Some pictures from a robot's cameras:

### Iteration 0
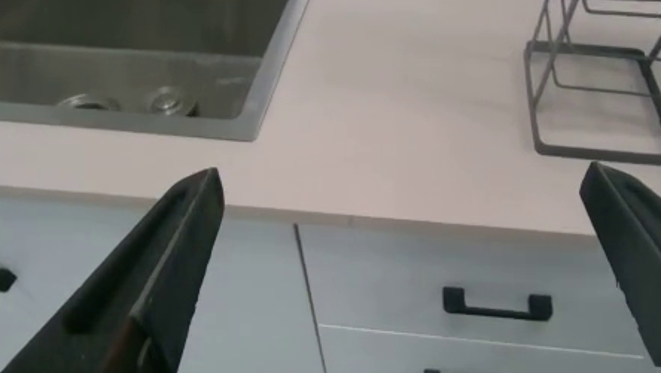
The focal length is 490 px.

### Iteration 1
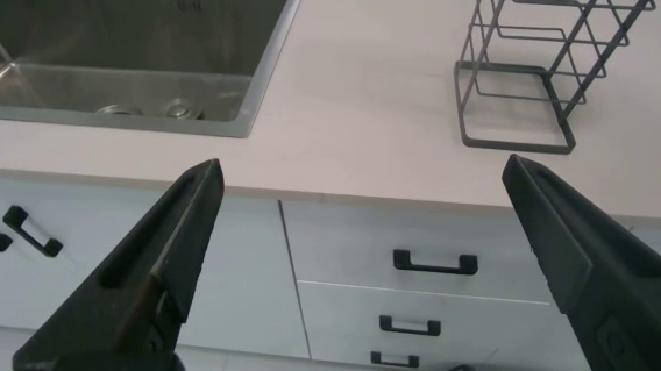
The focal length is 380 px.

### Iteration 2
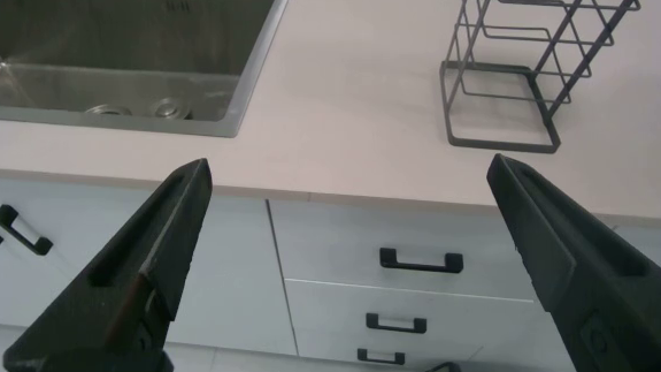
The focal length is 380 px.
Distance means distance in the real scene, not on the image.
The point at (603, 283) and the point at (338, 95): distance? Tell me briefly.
About 42 centimeters apart.
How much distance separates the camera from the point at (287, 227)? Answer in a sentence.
I'd estimate 42 centimeters.
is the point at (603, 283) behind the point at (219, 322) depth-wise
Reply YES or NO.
NO
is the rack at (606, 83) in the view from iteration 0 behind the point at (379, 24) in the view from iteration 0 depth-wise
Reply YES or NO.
NO
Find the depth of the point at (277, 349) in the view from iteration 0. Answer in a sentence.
The camera is 61 centimeters from the point at (277, 349) in the view from iteration 0.
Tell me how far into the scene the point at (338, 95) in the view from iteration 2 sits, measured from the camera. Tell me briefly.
Depth: 47 centimeters.
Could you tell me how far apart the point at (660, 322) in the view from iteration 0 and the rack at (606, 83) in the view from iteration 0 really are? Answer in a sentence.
That's roughly 44 centimeters.
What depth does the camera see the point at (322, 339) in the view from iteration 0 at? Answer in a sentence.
I'd estimate 56 centimeters.
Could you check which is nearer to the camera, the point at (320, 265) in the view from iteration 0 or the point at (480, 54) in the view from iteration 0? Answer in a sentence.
It looks like the point at (320, 265) in the view from iteration 0 is nearer.
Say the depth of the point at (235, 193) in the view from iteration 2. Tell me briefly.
Close to 38 centimeters.
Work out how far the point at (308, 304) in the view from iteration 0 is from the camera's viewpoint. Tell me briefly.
Somewhere near 49 centimeters.
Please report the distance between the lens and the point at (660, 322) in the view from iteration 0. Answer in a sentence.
That's 9 centimeters.
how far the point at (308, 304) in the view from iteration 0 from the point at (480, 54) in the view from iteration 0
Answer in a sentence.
That's roughly 31 centimeters.
